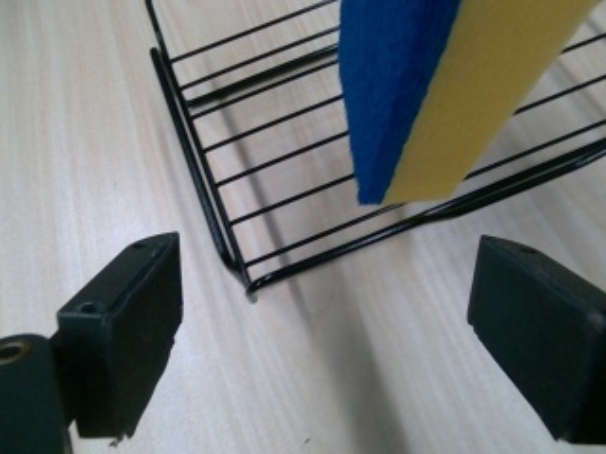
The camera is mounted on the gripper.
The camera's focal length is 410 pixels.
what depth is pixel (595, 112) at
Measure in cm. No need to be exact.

20

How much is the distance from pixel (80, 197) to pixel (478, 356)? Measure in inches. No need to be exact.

8

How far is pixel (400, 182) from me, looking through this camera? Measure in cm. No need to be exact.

13

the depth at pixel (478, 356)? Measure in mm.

163

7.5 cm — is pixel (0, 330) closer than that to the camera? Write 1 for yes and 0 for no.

0

